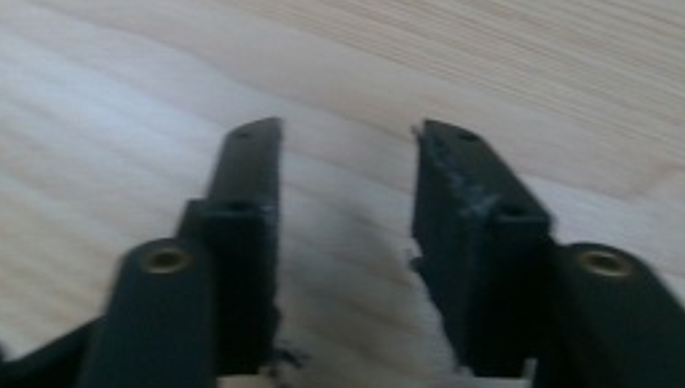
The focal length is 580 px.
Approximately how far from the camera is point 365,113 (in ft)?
0.437

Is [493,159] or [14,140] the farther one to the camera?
[14,140]

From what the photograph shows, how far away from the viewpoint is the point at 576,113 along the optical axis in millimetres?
140

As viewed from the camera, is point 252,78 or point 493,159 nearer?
point 493,159

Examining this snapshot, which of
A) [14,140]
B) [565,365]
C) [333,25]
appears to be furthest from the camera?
[333,25]

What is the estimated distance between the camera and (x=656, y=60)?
14.9cm

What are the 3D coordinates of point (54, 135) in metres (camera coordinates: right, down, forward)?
(-0.063, -0.013, 0.122)

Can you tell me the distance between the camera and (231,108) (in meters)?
0.130

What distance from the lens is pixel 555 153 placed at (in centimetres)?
13.5

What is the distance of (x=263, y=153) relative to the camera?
0.285 ft

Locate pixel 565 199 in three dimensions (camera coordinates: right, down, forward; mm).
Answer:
(48, 1, 131)

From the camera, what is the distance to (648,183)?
0.443ft

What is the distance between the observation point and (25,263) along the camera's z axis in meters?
0.111

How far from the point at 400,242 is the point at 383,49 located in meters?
0.048

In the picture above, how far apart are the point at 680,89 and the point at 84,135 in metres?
0.141

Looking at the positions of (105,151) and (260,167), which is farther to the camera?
(105,151)

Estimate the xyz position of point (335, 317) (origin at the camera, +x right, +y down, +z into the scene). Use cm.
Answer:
(-0.2, 2.4, 11.6)

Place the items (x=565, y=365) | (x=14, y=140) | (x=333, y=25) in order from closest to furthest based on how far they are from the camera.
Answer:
(x=565, y=365), (x=14, y=140), (x=333, y=25)

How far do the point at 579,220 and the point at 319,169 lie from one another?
0.185 ft

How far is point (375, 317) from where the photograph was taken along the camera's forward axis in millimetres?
117

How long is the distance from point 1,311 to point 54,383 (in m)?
0.056

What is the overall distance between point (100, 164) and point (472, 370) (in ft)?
0.277

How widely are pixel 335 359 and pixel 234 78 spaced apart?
6.6 centimetres
